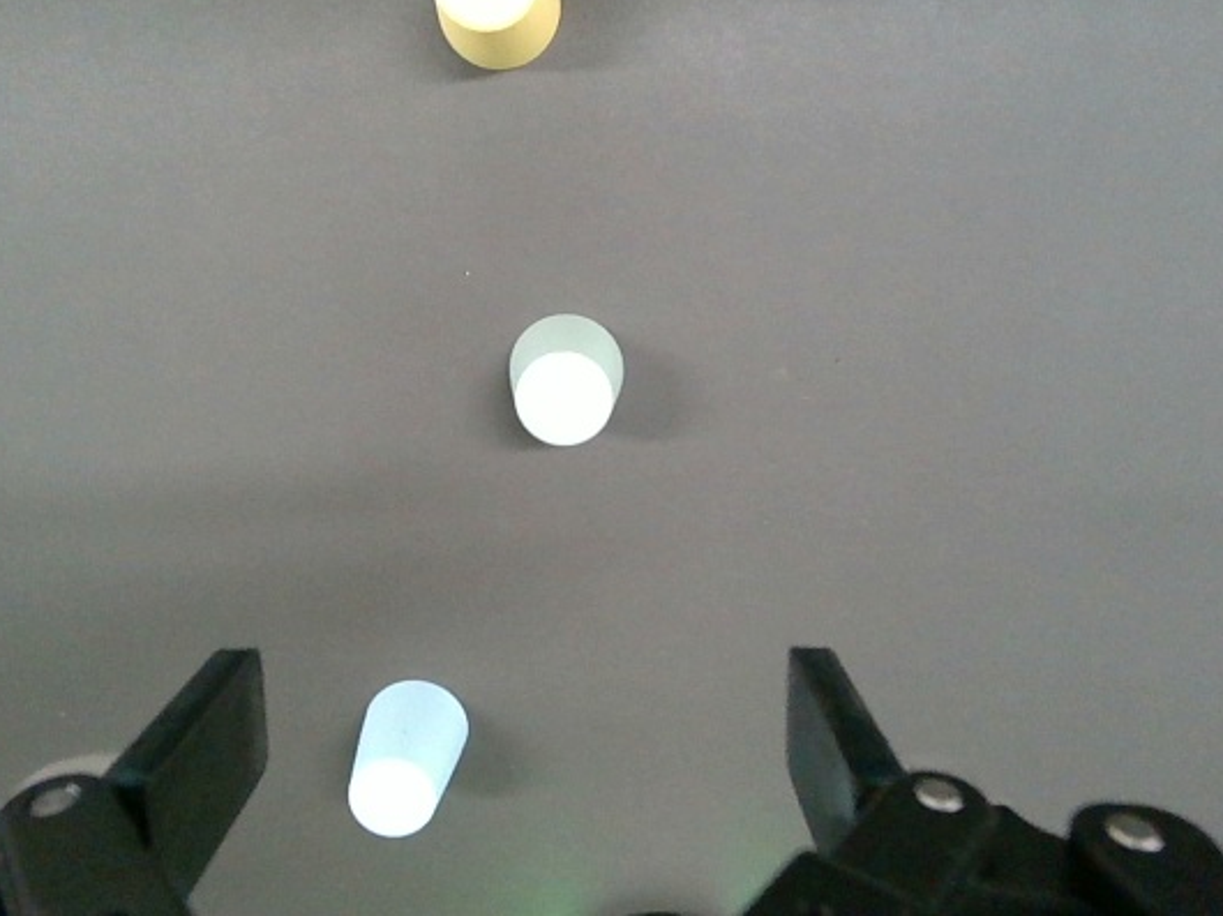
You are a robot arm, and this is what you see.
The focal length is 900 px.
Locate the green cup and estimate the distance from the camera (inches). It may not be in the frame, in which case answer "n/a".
566,379, 20.2 inches

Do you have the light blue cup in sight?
yes

